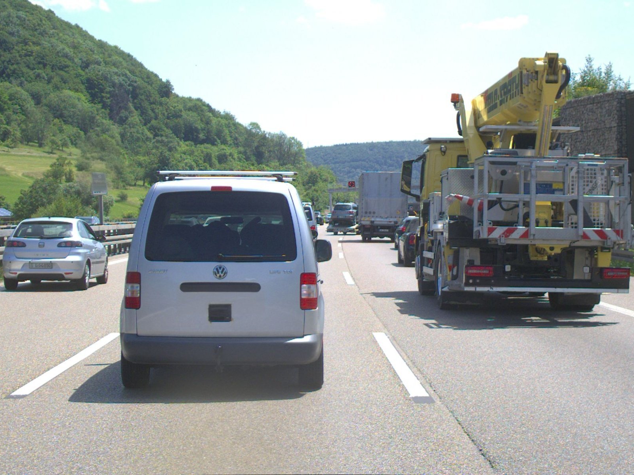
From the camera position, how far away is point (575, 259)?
785 inches

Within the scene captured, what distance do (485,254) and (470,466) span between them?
39.9ft

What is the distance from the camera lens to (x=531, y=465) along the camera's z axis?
8.32 m

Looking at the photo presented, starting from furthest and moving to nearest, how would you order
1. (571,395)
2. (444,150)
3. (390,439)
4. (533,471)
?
(444,150)
(571,395)
(390,439)
(533,471)

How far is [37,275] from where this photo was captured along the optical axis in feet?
84.9

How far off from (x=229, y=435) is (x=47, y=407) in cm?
200

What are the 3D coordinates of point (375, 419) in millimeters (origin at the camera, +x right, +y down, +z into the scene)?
(435, 1351, 10142)

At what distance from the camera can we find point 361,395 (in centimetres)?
1124

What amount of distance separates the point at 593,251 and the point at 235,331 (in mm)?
10743

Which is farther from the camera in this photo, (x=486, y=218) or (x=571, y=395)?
(x=486, y=218)

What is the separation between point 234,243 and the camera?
1126cm

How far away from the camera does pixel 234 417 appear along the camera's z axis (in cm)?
1029

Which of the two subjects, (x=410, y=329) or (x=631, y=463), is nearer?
(x=631, y=463)

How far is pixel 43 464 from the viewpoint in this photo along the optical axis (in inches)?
324

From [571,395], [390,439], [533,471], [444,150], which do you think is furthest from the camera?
[444,150]

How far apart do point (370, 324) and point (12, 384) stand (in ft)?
24.4

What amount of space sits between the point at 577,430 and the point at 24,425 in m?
3.96

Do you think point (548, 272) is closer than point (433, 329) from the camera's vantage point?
No

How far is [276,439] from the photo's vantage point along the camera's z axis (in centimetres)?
917

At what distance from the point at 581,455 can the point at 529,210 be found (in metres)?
12.3

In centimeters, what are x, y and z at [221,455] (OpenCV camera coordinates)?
(-61, 138, 864)

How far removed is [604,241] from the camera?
18.3 meters

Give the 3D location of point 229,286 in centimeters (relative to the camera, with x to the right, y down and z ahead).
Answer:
(-70, 39, 1077)
